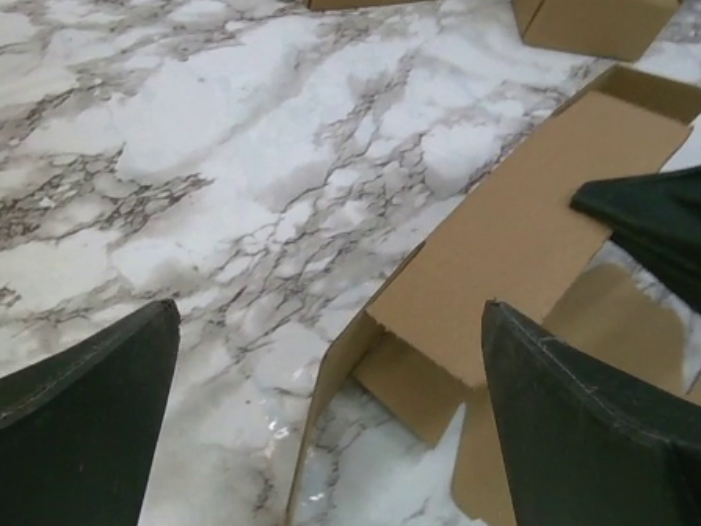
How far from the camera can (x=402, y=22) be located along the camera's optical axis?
47.7 cm

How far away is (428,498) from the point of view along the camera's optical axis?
0.311 m

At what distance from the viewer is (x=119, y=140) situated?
0.369 meters

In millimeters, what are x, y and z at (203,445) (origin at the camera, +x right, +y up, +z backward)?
(-71, -88, -299)

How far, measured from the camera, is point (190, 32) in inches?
16.70

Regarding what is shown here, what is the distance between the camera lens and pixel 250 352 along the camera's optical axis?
1.069 feet

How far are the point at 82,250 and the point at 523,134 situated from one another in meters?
0.308

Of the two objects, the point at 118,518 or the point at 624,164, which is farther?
the point at 624,164

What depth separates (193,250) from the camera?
0.346 metres

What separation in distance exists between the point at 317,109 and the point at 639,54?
0.957ft

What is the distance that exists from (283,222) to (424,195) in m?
0.096

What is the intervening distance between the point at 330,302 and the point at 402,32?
0.791 feet

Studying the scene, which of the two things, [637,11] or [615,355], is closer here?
[615,355]

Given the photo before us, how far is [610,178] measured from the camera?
264 millimetres

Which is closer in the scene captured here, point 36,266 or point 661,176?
point 661,176

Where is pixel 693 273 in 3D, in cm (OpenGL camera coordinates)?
(13.7, -0.4, -24.4)

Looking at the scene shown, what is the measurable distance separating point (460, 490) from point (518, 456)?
0.211 metres

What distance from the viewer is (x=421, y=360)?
0.338 metres

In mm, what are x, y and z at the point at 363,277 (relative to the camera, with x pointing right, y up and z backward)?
(7, -8, -362)

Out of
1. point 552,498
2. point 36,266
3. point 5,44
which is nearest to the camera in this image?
point 552,498

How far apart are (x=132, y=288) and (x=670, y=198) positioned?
0.263 metres

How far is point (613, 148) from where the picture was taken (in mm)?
282

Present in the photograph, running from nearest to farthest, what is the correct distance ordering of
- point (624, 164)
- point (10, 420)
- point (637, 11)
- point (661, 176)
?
point (10, 420)
point (661, 176)
point (624, 164)
point (637, 11)
